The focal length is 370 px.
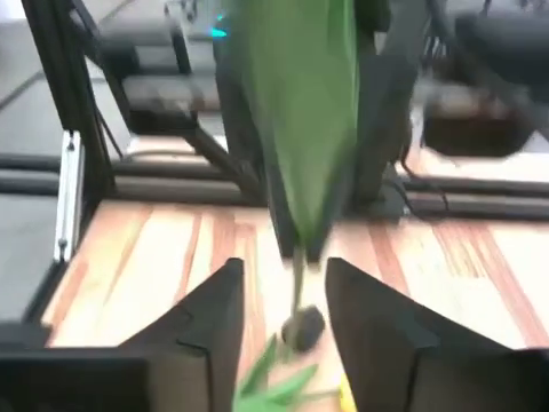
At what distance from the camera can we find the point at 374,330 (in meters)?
0.075

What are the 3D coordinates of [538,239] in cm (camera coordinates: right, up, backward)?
(35.0, -4.5, -51.3)

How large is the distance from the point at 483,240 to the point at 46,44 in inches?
22.24

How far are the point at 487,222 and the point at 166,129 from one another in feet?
1.615

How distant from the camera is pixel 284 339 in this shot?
0.360 metres

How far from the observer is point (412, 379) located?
62mm

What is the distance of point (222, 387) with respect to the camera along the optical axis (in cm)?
6.9

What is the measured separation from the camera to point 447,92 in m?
0.157

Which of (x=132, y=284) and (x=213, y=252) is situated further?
(x=213, y=252)

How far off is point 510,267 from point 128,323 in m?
0.452

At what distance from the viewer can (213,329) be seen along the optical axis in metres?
0.064

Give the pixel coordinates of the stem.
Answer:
(301, 269)

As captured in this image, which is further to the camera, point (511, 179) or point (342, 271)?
point (511, 179)

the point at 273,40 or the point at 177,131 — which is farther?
the point at 177,131

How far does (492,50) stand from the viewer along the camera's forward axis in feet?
0.471

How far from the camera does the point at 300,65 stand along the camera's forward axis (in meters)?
0.114

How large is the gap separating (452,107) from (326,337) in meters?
0.278

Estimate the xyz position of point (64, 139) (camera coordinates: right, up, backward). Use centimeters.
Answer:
(-25.2, 8.0, -42.7)
